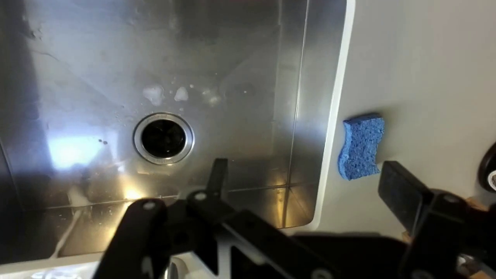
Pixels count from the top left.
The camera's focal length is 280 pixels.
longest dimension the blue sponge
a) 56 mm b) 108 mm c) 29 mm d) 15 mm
b) 108 mm
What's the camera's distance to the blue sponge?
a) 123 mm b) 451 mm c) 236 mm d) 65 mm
b) 451 mm
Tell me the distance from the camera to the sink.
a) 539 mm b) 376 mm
a) 539 mm
